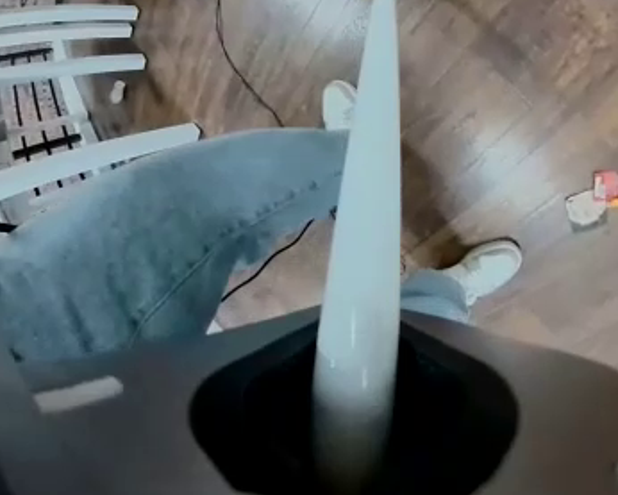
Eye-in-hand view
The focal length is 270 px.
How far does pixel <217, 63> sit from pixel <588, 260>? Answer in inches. 45.0 in
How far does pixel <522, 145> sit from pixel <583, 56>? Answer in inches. 8.0 in
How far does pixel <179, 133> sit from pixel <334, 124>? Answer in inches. 24.1 in
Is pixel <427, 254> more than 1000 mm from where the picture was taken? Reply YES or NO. NO
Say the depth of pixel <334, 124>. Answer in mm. 574 mm
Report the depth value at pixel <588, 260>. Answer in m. 0.399 m
